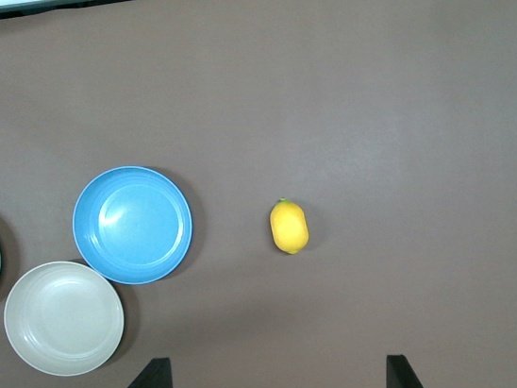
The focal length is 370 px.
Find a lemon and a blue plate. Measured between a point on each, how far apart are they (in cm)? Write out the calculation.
Lemon: pixel (288, 221), depth ≈ 58.1 cm
Blue plate: pixel (133, 224), depth ≈ 62.2 cm
Difference across the image ≈ 26.7 cm
Depth difference = 62.2 − 58.1 = 4.1 cm
Total distance = √(difference across the image² + depth difference²) = √(26.7² + 4.1²) = 27.0 cm
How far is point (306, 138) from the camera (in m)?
0.626
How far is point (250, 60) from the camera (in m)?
0.615
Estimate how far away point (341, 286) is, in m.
0.645
